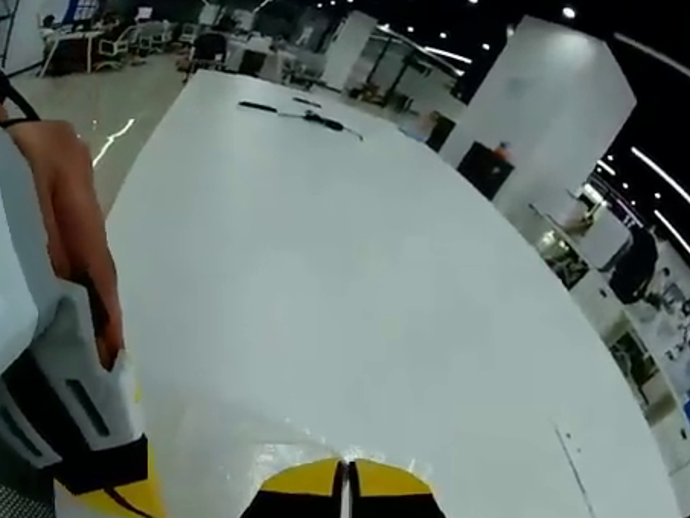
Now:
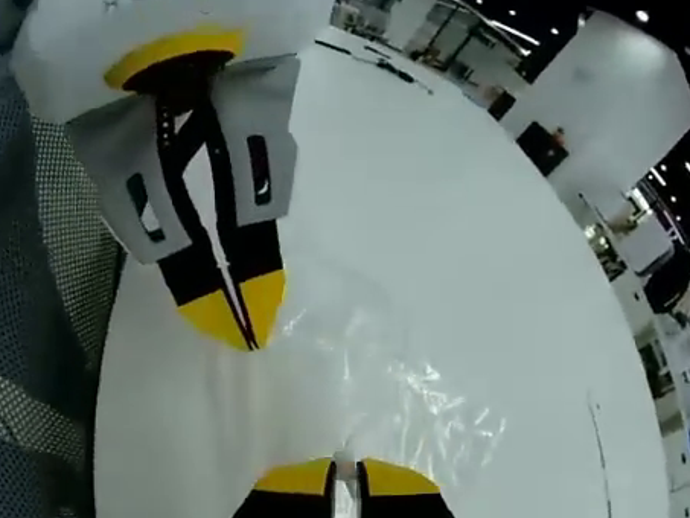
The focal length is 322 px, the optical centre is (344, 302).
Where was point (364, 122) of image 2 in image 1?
[285, 189]
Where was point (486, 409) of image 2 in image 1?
[429, 474]
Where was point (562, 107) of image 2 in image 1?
[501, 122]
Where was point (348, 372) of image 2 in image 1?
[270, 468]
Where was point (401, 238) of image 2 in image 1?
[322, 315]
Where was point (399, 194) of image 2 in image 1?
[321, 264]
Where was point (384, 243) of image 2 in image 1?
[303, 324]
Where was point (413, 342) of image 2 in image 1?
[339, 425]
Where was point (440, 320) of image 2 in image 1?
[369, 395]
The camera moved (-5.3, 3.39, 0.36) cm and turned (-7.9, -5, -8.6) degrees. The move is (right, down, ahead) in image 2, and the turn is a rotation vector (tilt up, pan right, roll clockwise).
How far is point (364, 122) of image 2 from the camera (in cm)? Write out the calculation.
Match in image 1: (285, 189)
Lens distortion: too large to triangulate
Estimated depth ≈ 47.0 cm
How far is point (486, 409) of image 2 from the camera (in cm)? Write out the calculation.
Match in image 1: (429, 474)
Lens distortion: too large to triangulate
Estimated depth ≈ 26.8 cm
